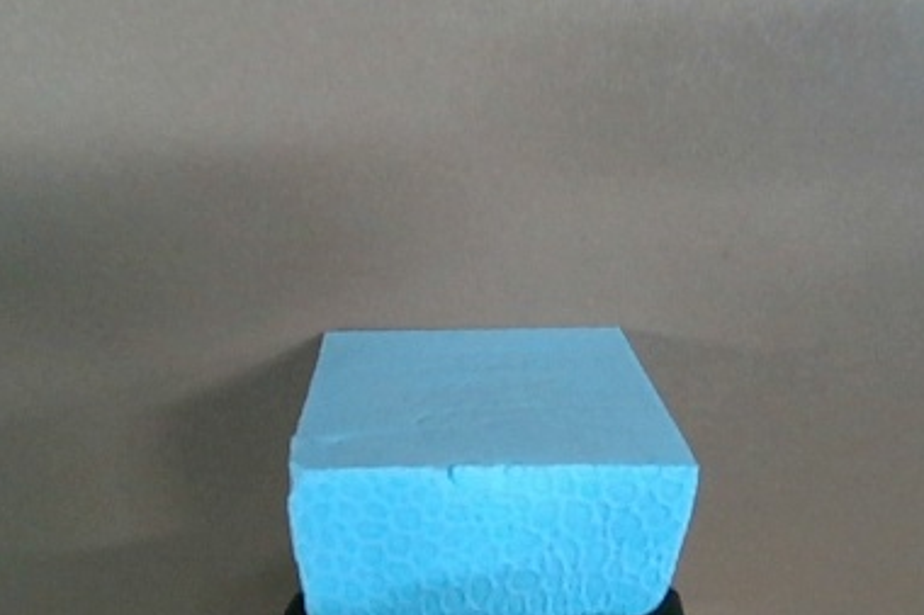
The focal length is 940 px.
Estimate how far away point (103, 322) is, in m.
0.179
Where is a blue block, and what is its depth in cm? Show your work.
Location: (489, 501)
Edge pixels: (300, 572), (675, 567)
Size in pixels = sqrt((675 - 300)**2 + (572 - 567)**2) = 375 px
Real size ~ 5.4 cm
Depth = focal length * real size / size in pixels = 940 * 5.4 / 375 = 13.5 cm
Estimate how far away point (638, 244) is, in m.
0.187
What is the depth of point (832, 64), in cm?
18.1
